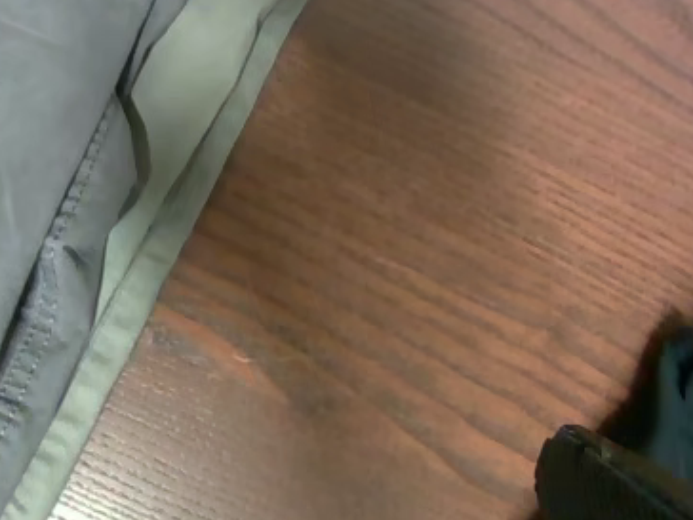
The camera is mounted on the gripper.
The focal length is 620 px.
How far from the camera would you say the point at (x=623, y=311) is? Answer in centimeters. Around 28.8 centimeters.
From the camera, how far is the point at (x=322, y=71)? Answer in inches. I'd estimate 10.6 inches.
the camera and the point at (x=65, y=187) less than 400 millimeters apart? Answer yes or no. yes
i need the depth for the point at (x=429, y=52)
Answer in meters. Looks like 0.282 meters.
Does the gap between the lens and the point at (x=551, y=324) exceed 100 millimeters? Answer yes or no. yes
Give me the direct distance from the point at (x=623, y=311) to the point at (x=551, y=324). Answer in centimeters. Looks like 3.4 centimeters.
